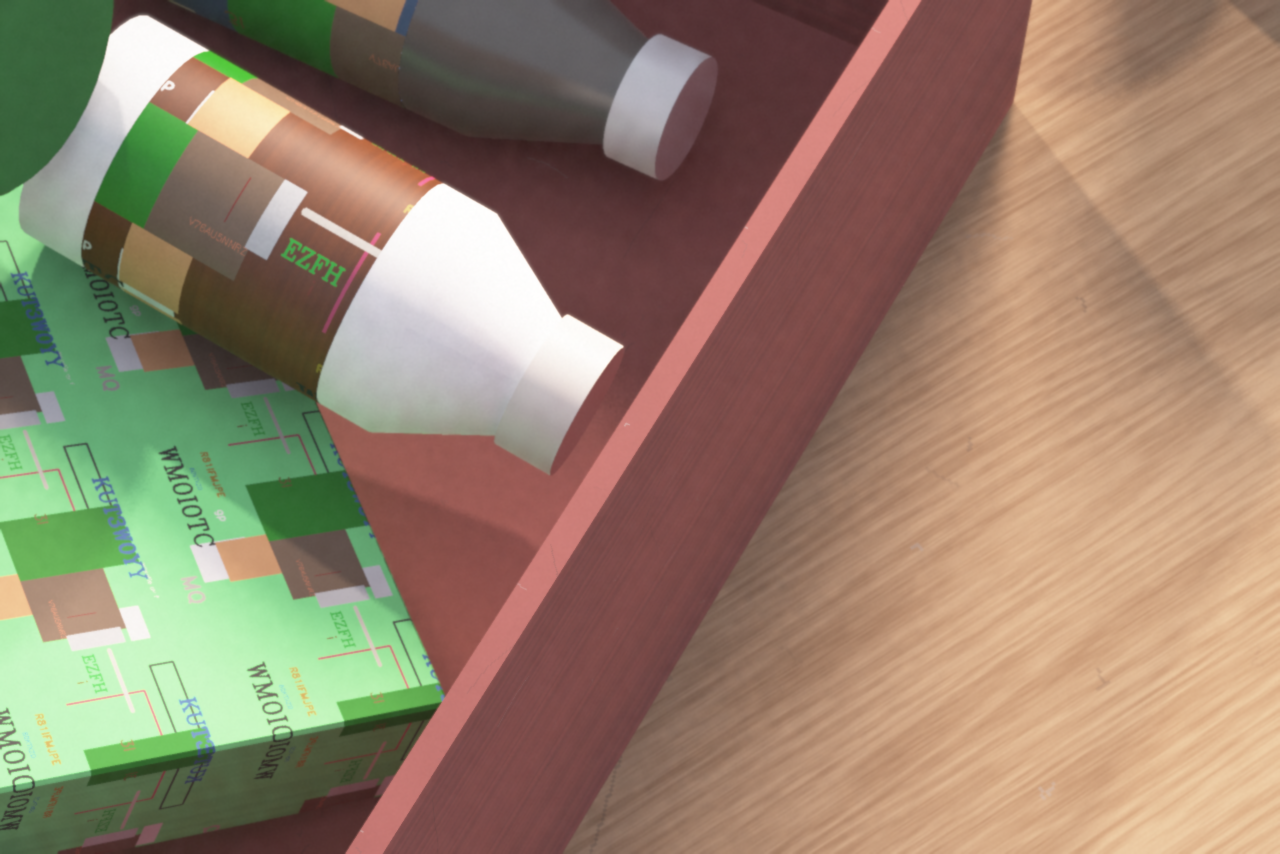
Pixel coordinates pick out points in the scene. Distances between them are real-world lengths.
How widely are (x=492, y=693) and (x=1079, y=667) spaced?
178 millimetres

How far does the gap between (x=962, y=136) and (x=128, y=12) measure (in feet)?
0.66

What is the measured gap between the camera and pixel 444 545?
0.71 metres

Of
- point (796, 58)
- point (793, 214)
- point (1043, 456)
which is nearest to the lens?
point (793, 214)

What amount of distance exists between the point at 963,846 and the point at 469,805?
0.442 feet

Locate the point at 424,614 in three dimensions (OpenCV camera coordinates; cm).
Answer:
(-4.6, 4.0, 69.7)

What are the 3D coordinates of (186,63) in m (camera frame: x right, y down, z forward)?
(-0.091, -0.073, 0.657)

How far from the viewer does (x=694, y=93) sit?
732 mm

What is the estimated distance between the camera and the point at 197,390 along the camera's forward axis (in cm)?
67.6

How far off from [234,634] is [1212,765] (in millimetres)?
206

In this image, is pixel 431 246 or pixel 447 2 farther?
pixel 447 2

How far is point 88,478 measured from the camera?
0.65 metres

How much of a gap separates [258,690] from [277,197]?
97 millimetres

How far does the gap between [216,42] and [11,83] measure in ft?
0.52

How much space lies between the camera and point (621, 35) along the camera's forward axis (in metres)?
0.73

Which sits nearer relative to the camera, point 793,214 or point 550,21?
point 793,214

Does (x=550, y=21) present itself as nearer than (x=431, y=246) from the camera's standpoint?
No

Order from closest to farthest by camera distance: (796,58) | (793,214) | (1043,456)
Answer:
1. (793,214)
2. (1043,456)
3. (796,58)

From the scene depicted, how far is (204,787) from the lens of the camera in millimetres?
636

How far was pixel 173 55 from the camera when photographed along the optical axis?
658 millimetres

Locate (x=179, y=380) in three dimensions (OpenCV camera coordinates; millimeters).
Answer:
(-95, -10, 676)

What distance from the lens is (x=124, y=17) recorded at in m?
0.78

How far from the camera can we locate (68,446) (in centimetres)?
65.5
